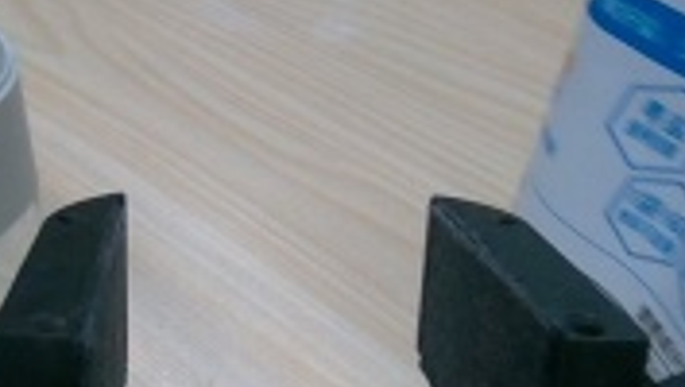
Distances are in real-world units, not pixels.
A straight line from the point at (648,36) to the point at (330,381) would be 6.2 inches long.
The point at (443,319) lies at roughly 3.9 inches from the camera.
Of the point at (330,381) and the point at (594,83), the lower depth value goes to the point at (594,83).
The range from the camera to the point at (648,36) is 4.8 inches.
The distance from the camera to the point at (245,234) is 11.4 inches.
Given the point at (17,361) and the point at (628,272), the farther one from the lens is the point at (628,272).
